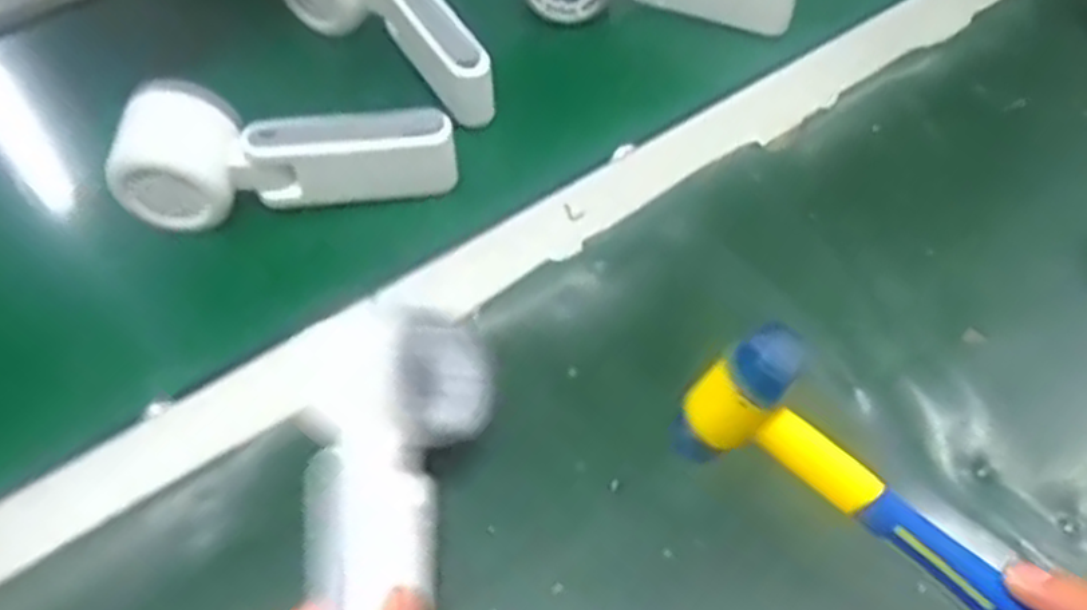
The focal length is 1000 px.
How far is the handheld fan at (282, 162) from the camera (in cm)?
50.2
